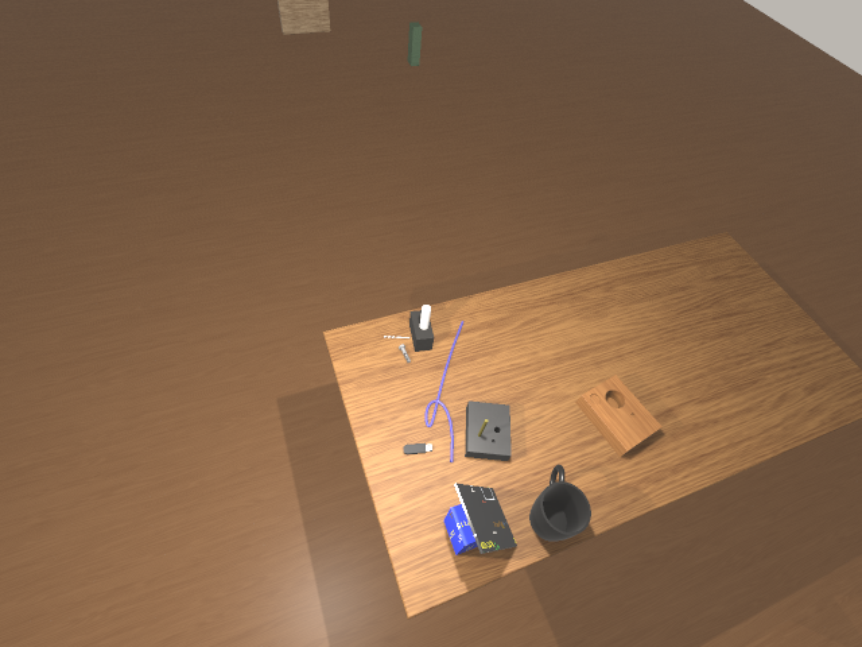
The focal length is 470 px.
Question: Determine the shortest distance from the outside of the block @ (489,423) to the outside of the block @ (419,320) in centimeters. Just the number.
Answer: 14

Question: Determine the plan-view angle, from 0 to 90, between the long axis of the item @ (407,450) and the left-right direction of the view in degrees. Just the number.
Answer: 7

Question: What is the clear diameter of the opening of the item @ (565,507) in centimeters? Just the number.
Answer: 7

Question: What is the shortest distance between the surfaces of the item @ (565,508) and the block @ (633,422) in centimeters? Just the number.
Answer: 14

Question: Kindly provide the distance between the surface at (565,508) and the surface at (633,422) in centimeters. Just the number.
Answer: 22

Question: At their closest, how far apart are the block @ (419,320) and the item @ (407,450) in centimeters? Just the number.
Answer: 20

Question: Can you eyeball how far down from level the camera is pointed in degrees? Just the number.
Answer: 55

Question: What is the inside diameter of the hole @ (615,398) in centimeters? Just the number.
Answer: 4

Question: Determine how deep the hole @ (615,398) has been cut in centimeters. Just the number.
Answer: 3

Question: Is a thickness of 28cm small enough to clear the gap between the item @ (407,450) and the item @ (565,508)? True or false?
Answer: false

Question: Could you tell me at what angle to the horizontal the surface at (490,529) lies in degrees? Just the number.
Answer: 56

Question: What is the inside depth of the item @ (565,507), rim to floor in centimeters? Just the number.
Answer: 8

